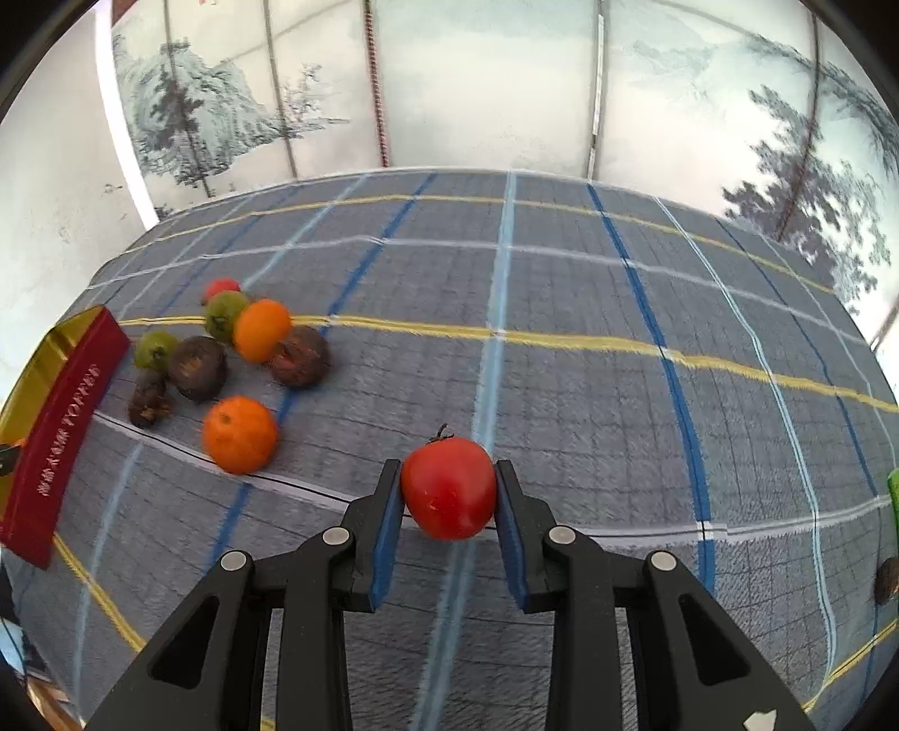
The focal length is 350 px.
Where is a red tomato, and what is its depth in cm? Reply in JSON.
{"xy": [448, 481], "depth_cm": 9.9}
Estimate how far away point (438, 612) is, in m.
0.106
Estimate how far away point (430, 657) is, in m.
0.094
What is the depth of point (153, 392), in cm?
15.2
